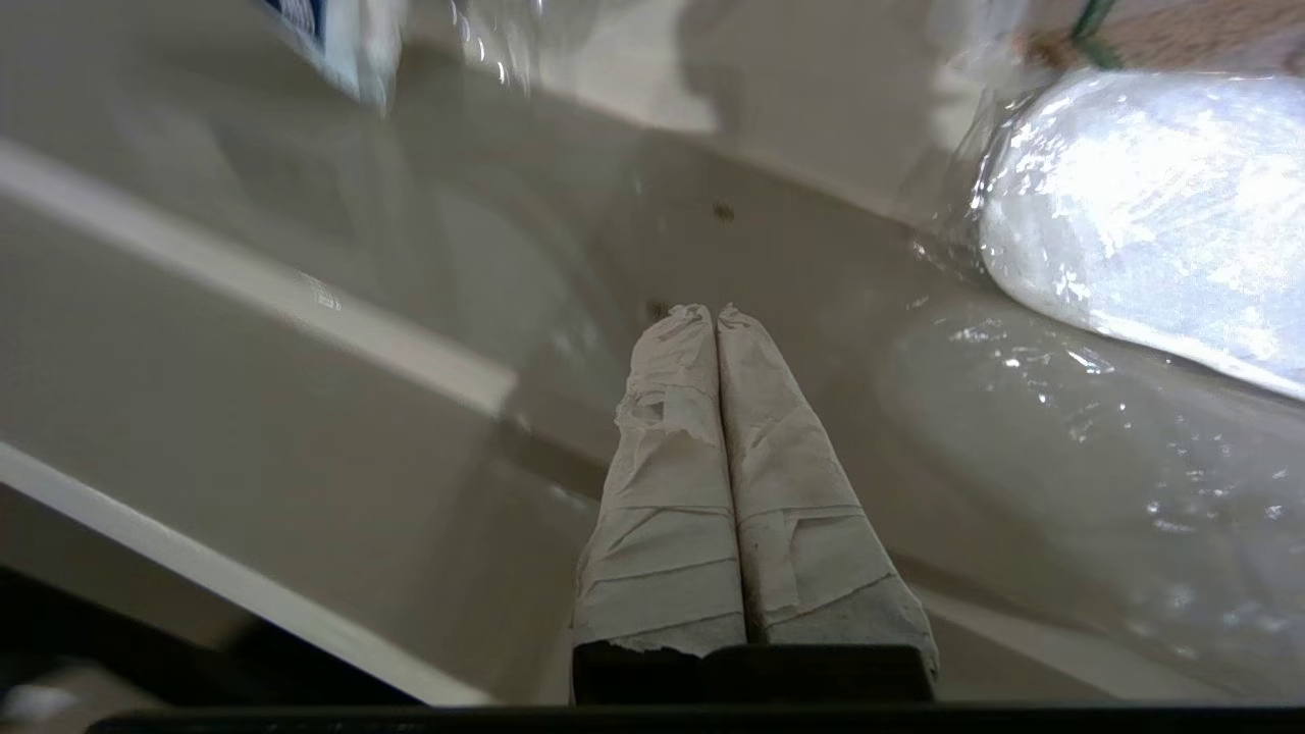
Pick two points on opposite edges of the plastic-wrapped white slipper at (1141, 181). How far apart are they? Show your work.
Actual size ≈ 8.1 cm
Endpoints: (1141, 71), (1141, 345)
Apparent size = 345 - 71 = 274 px
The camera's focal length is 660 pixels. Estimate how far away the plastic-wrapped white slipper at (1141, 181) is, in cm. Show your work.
Depth = focal length * actual size / apparent size = 660 * 8.1 / 274 = 19.5 cm
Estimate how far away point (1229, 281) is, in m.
0.18
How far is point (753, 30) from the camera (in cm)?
22.0
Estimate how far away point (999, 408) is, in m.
0.20
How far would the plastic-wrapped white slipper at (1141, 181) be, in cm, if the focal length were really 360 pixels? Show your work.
Depth = focal length * actual size / apparent size = 360 * 8.1 / 274 = 10.6 cm
